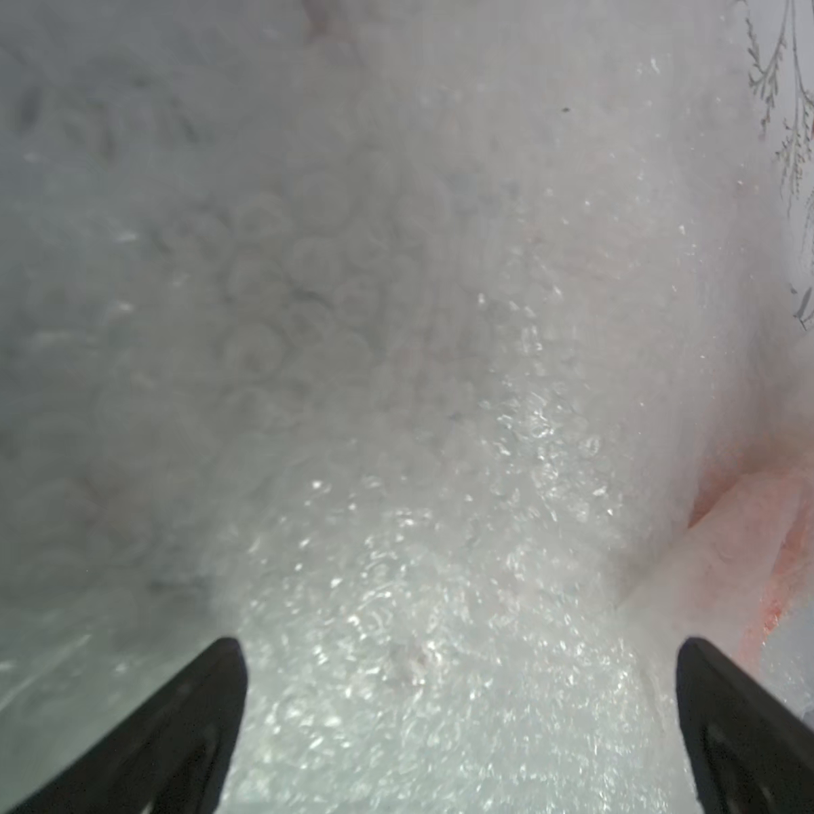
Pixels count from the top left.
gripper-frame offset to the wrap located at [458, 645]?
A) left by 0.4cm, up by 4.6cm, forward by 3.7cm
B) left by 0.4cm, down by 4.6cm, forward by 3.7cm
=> B) left by 0.4cm, down by 4.6cm, forward by 3.7cm
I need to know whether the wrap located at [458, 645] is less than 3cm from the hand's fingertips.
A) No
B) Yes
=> A) No
